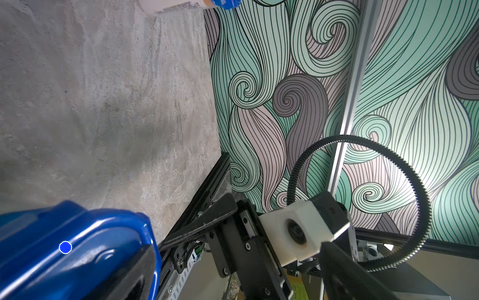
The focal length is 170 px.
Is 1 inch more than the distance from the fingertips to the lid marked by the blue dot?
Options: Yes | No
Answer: No
